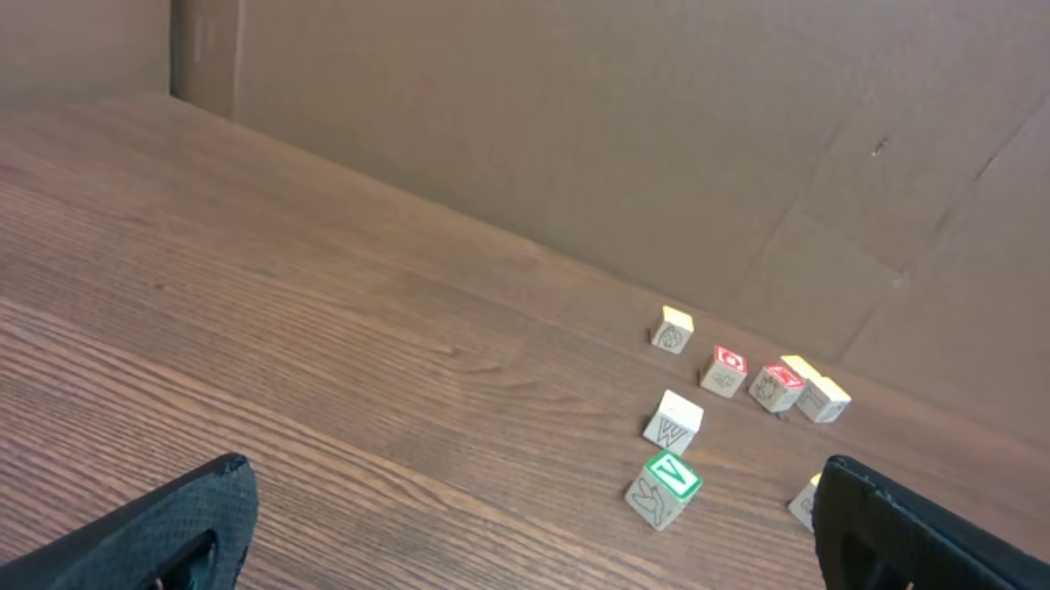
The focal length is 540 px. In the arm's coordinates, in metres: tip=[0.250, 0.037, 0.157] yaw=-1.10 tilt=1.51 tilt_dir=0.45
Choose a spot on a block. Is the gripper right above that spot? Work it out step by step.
Block: pixel (661, 492)
Spot straight below the gripper: below the picture
Offset right in the picture ≈ 0.137 m
Offset up in the picture ≈ 0.149 m
Picture right, in the arm's axes = (cos(yaw), sin(yaw)) = (cos(-1.10), sin(-1.10)) = (0.454, -0.891)
Picture up, in the arm's axes = (-sin(yaw), cos(yaw)) = (0.891, 0.454)
Move = offset right * picture right + offset up * picture up = 0.137 * (0.454, -0.891) + 0.149 * (0.891, 0.454) = (0.195, -0.054) m
Target = tip + move = (0.250, 0.037) + (0.195, -0.054) = (0.445, -0.017) m
Distance to move = sqrt(0.195^2 + (-0.054)^2) = 0.202 m
Lined up (within 0.02 m)? 0.202 >= 0.02, so no
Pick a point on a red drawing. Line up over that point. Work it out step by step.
Red drawing: pixel (727, 358)
Spot straight below the gripper: below the picture
Offset right in the picture ≈ 0.240 m
Offset up in the picture ≈ 0.321 m
Picture right, in the arm's axes = (cos(yaw), sin(yaw)) = (cos(-1.10), sin(-1.10)) = (0.454, -0.891)
Picture up, in the arm's axes = (-sin(yaw), cos(yaw)) = (0.891, 0.454)
Move = offset right * picture right + offset up * picture up = 0.240 * (0.454, -0.891) + 0.321 * (0.891, 0.454) = (0.395, -0.068) m
Target = tip + move = (0.250, 0.037) + (0.395, -0.068) = (0.645, -0.031) m
Distance to move = sqrt(0.395^2 + (-0.068)^2) = 0.401 m
Lined up to begin with (within 0.02 m)? 0.401 >= 0.02, so no
